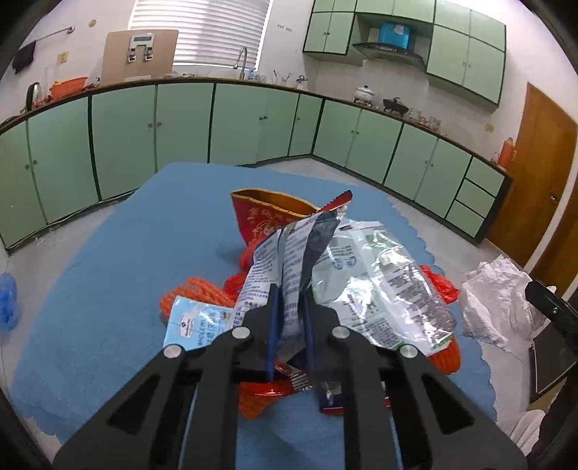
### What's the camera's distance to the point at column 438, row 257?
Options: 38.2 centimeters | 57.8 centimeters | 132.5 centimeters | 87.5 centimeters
132.5 centimeters

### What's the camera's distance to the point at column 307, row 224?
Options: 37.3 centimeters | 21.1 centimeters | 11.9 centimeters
11.9 centimeters

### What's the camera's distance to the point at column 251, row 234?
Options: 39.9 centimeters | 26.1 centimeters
26.1 centimeters

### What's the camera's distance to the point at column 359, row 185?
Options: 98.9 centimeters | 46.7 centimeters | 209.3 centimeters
209.3 centimeters

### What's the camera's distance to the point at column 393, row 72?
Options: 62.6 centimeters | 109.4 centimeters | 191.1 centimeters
191.1 centimeters

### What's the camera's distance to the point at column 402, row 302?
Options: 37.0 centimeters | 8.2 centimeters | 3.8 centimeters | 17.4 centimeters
17.4 centimeters

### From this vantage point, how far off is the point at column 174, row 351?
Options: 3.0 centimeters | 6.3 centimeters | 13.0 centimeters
6.3 centimeters

